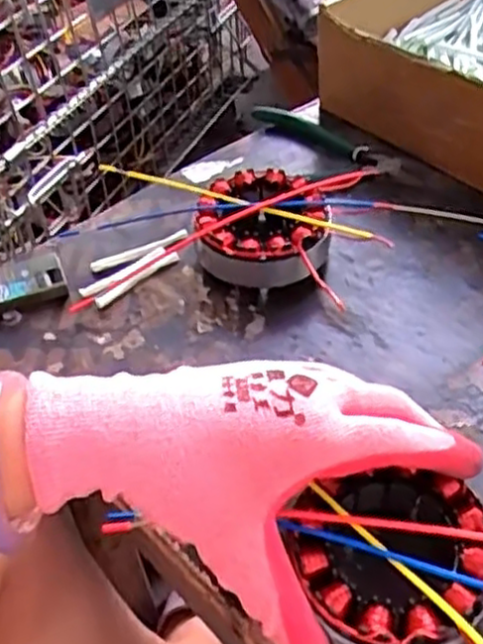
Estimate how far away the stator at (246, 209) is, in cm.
47.0
